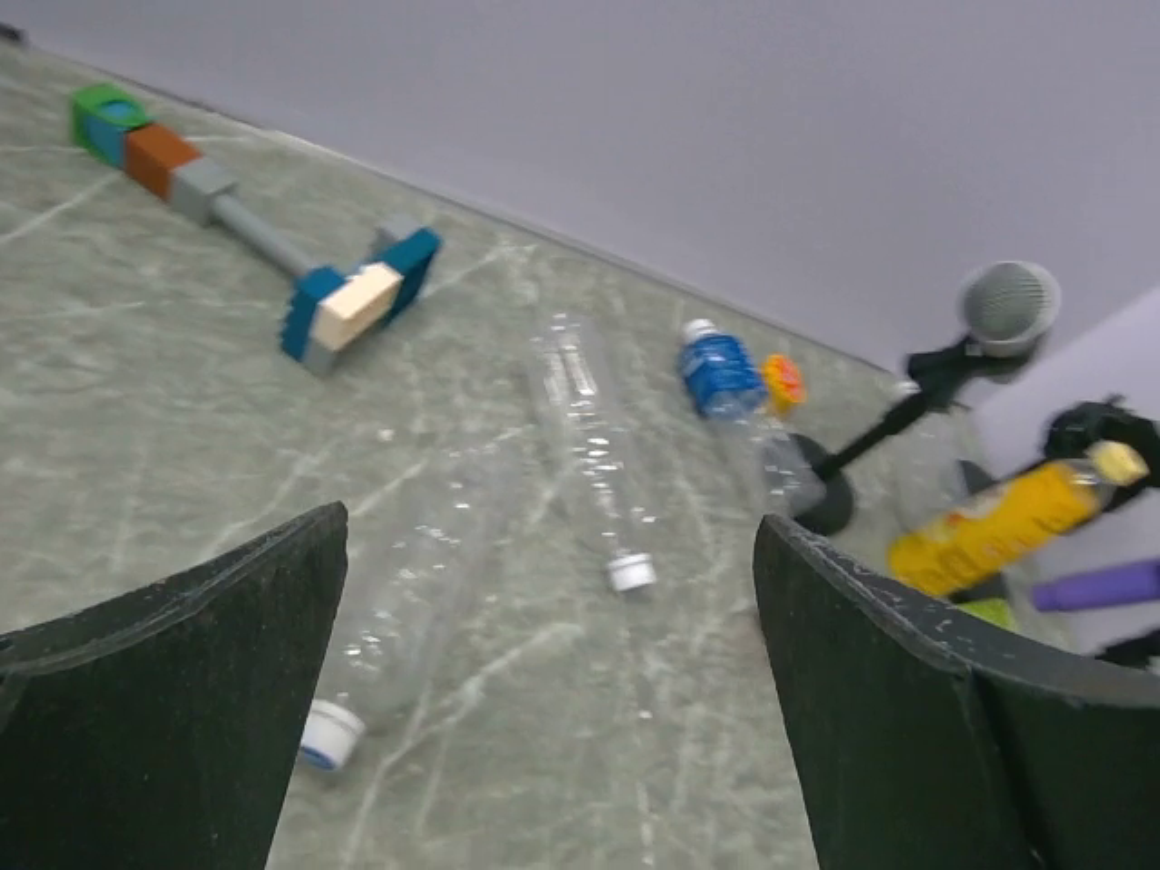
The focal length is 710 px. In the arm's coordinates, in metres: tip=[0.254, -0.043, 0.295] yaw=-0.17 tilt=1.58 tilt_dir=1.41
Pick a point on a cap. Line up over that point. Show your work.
Cap: at (332, 733)
Going straight down, the gripper lands at: (287, 805)
Error right in the image ≈ 0.006 m
Error up in the image ≈ 0.023 m
Image right, in the arm's axes = (cos(yaw), sin(yaw)) = (cos(-0.17), sin(-0.17)) = (0.986, -0.169)
Image up, in the arm's axes = (-sin(yaw), cos(yaw)) = (0.169, 0.986)
Move = error right · image right + error up · image up = 0.006 · (0.986, -0.169) + 0.023 · (0.169, 0.986) = (0.010, 0.022) m
Target = tip + move = (0.254, -0.043) + (0.010, 0.022) = (0.264, -0.021) m
Distance to move = √(0.010² + 0.022²) = 0.024 m
Already lined up (within 0.02 m)? 0.024 ≥ 0.02, so no
